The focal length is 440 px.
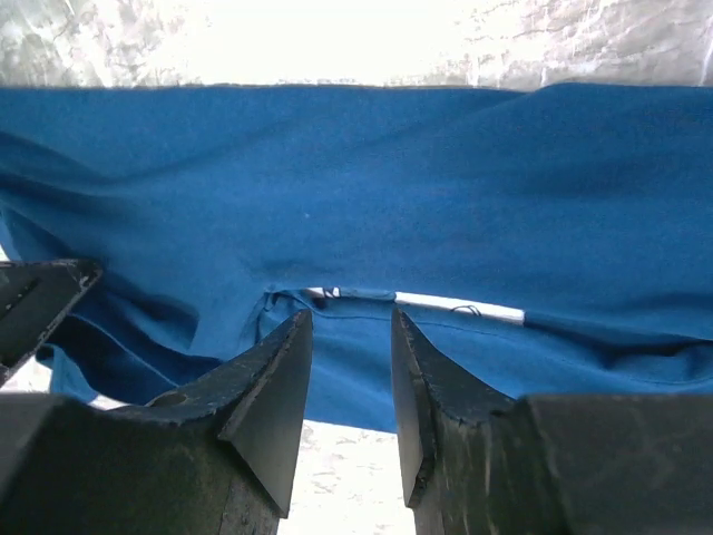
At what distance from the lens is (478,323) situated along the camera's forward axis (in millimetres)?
217

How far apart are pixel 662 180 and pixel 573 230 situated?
0.036 m

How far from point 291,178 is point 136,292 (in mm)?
136

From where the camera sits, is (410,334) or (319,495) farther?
(319,495)

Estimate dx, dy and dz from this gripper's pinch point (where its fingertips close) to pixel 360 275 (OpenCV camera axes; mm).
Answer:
(3, -13, 73)

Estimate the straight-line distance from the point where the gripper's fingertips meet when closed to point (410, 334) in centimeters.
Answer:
3.7

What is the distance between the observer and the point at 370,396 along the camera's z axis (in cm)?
26.4

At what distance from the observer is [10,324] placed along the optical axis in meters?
0.232

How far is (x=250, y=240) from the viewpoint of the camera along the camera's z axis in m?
0.230

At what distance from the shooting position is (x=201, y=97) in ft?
0.670

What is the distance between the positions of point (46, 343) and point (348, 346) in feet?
0.715

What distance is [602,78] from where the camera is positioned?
15.6 centimetres

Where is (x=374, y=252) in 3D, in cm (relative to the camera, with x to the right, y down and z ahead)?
(0.5, -0.6, 21.5)

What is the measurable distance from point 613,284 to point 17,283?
0.304 m

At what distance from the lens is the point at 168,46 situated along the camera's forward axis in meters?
0.198

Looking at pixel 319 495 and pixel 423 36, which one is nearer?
pixel 423 36

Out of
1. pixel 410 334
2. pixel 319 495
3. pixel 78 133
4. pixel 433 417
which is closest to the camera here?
pixel 433 417

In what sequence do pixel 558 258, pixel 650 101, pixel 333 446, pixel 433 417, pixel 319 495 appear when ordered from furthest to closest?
1. pixel 319 495
2. pixel 333 446
3. pixel 558 258
4. pixel 650 101
5. pixel 433 417

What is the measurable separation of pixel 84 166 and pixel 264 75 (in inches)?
4.57

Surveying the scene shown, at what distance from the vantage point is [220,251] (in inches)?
9.45

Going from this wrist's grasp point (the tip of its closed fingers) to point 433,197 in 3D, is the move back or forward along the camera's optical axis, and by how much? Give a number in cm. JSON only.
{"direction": "forward", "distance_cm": 4.3}

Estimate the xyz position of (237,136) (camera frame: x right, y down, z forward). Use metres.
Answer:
(-0.060, -0.060, 0.204)

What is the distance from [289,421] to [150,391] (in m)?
0.235

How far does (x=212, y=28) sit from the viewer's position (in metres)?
0.188

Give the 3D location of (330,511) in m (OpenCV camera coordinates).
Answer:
(-0.029, 0.202, 0.358)

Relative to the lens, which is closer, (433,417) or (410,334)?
(433,417)

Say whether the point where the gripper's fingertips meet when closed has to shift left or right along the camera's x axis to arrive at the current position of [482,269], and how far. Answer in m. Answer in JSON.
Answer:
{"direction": "right", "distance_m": 0.059}
